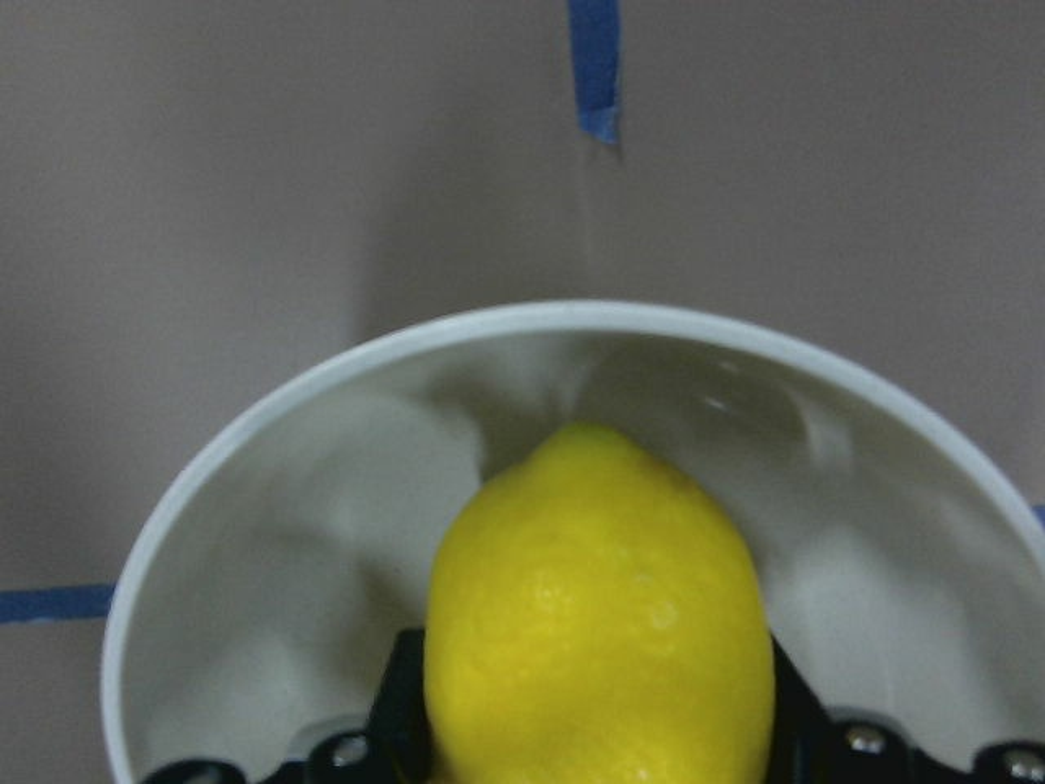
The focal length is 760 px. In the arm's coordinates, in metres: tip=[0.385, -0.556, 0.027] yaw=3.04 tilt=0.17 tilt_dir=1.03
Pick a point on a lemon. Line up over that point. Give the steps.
Lemon: pixel (600, 645)
Spot straight below the gripper: (581, 590)
Gap right in the picture ≈ 0.003 m
Gap up in the picture ≈ 0.031 m (as if seen from straight overhead; perspective puts the point's pixel below the landing spot)
Picture right, in the arm's axes = (cos(yaw), sin(yaw)) = (cos(3.04), sin(3.04)) = (-0.995, 0.101)
Picture up, in the arm's axes = (-sin(yaw), cos(yaw)) = (-0.101, -0.995)
Move = gap right · picture right + gap up · picture up = 0.003 · (-0.995, 0.101) + 0.031 · (-0.101, -0.995) = (-0.006, -0.031) m
Goal = tip + move = (0.385, -0.556) + (-0.006, -0.031) = (0.379, -0.587) m
Distance to move = √((-0.006)² + (-0.031)²) = 0.032 m
Lined up before the move (within 0.02 m)? 0.032 ≥ 0.02, so no
